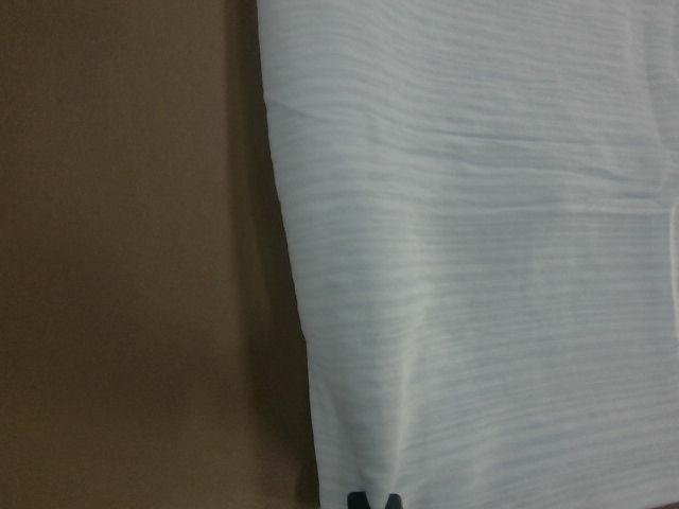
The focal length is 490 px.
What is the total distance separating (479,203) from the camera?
19.3 centimetres

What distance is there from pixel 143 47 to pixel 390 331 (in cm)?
12.4

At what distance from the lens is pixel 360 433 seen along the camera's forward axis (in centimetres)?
15.5

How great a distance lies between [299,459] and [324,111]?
11.7 cm

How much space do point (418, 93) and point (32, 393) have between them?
0.163 metres

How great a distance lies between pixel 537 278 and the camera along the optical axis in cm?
20.0

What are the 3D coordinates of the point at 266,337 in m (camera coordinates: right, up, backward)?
(-0.025, -0.027, -0.167)

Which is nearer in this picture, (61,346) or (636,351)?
(61,346)

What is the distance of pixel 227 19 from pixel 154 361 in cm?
11.9

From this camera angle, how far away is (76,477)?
5.73 inches

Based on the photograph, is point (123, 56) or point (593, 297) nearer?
point (123, 56)

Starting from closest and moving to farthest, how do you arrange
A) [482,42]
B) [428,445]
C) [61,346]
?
[61,346] < [428,445] < [482,42]

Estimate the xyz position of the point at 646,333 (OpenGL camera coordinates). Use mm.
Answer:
(135, -34, -217)

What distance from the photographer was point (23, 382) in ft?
0.471

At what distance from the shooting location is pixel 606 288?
0.694ft

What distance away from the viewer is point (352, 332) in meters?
0.157

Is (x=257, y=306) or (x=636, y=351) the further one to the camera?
(x=636, y=351)

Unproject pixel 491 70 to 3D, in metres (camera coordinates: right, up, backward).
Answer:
(0.062, 0.077, -0.202)

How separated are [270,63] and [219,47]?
0.021m

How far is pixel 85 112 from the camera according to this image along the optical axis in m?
0.155

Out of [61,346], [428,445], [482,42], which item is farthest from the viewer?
[482,42]

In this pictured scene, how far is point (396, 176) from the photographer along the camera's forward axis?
17.5 centimetres

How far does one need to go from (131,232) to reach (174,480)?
0.259 ft
